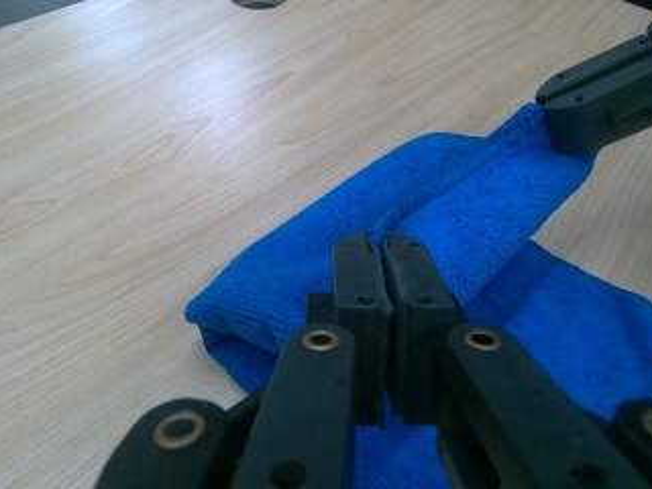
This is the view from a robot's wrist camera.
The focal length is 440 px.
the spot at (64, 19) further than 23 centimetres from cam yes
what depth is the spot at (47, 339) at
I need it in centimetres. ~18.4 centimetres
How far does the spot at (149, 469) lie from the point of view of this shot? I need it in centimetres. ~5.2 centimetres
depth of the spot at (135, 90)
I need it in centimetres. ~28.8 centimetres
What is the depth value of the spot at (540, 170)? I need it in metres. ~0.156 metres
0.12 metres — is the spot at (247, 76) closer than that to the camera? no
